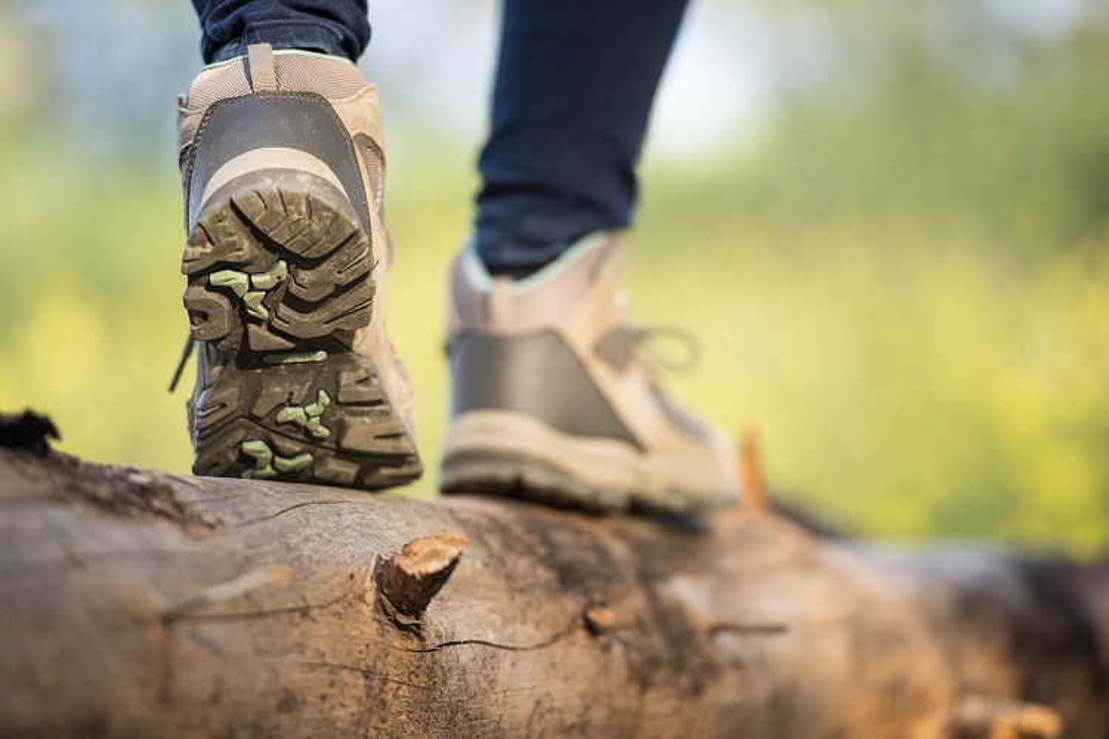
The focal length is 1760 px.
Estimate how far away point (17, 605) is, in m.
0.622
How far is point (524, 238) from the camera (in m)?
1.044
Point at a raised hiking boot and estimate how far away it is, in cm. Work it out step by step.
Location: (290, 275)
Endpoints: (263, 45), (312, 479)
Apparent span = √((312 − 263)² + (479 − 45)²) = 437 px
True span ≈ 19.7 cm
Depth = focal length × true span ÷ apparent span = 1760 × 19.7 ÷ 437 = 79.3 cm
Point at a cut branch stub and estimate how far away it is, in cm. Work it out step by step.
Location: (417, 574)
Endpoints: (386, 612), (454, 532)
Apparent span = √((454 − 386)² + (612 − 532)²) = 105 px
True span ≈ 4.4 cm
Depth = focal length × true span ÷ apparent span = 1760 × 4.4 ÷ 105 = 73.8 cm
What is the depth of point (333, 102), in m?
0.806
